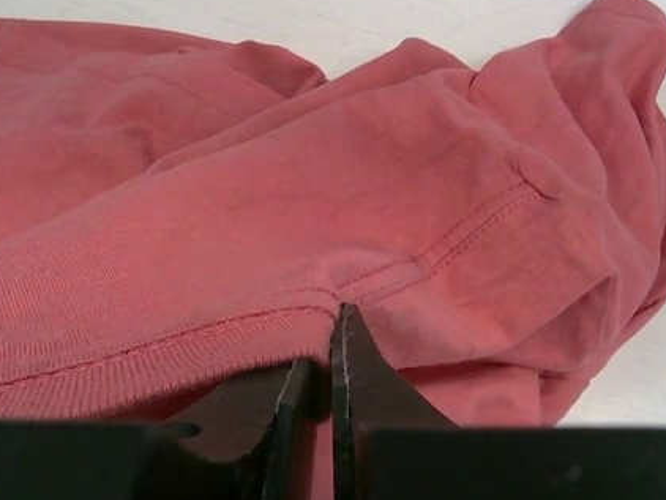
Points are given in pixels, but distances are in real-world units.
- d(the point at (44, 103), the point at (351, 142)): 13 centimetres.
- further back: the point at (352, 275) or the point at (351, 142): The point at (351, 142).
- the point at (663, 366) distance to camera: 28 centimetres.
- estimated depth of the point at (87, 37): 29 centimetres.
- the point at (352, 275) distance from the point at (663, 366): 18 centimetres.
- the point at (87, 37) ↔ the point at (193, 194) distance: 15 centimetres.
